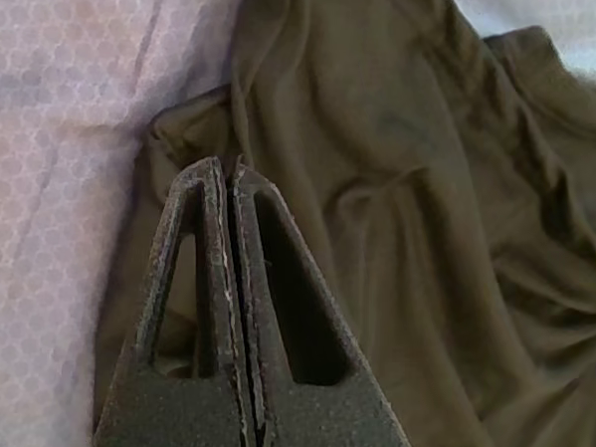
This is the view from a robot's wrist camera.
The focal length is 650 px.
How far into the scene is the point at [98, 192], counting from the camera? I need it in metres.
The point at [98, 192] appears at a camera distance of 0.231m.
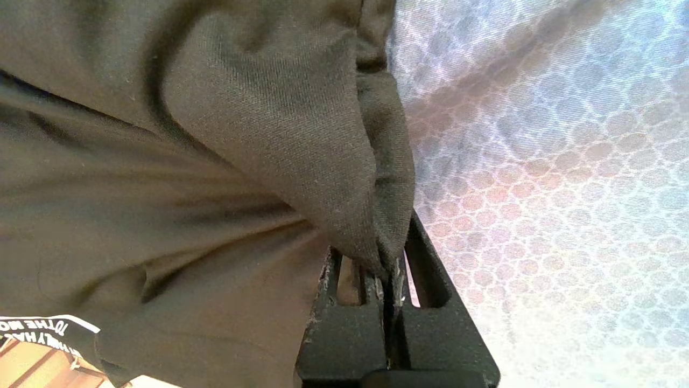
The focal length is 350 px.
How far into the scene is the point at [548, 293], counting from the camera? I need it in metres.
The point at [548, 293] appears at a camera distance of 0.123m.
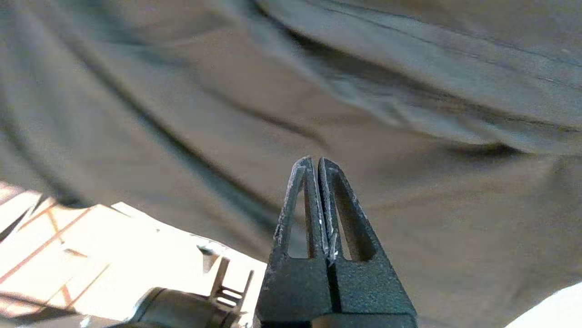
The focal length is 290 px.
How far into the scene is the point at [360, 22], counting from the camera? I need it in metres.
The point at [360, 22] appears at a camera distance of 0.135m.
